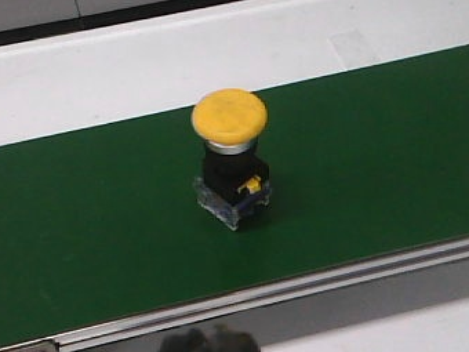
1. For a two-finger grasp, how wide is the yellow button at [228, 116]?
Approx. 36 mm
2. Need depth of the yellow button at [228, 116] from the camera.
Approx. 330 mm
